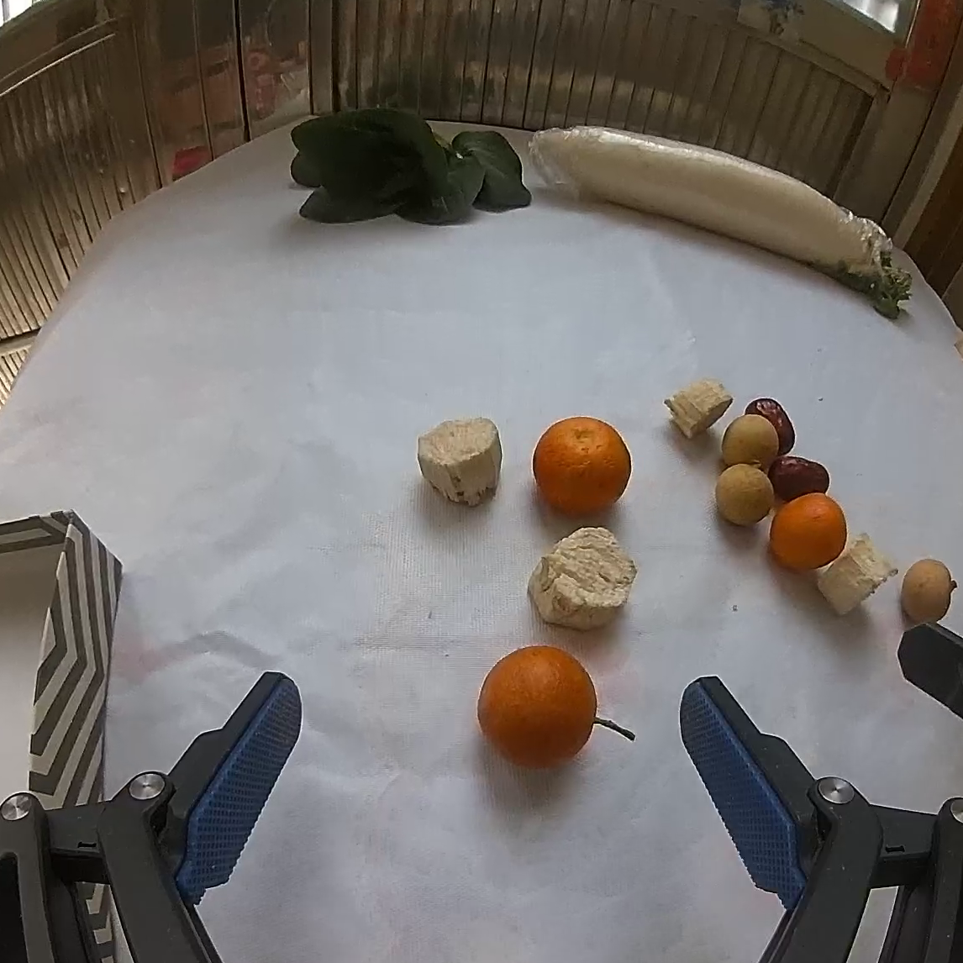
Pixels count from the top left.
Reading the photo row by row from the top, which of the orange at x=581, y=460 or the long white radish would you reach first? the long white radish
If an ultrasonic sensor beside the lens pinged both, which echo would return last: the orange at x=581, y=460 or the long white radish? the long white radish
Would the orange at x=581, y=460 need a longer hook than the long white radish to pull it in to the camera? no
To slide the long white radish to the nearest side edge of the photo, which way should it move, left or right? right
